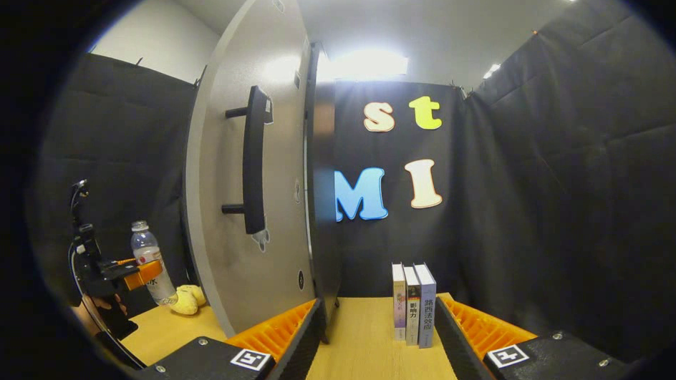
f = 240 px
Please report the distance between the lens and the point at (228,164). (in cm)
18.7
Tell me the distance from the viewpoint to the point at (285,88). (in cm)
34.0
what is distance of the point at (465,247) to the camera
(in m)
0.913
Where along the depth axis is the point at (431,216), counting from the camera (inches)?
39.6
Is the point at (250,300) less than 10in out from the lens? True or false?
true
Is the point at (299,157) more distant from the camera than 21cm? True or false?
true
